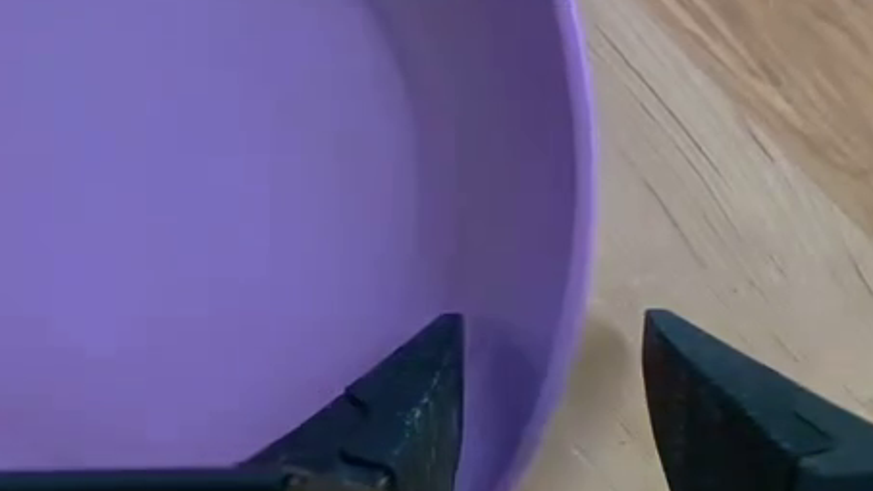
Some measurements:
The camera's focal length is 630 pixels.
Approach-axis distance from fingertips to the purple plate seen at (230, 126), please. 33 mm
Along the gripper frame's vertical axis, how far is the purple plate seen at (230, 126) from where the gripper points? up by 31 mm
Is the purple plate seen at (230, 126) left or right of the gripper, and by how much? left by 66 mm
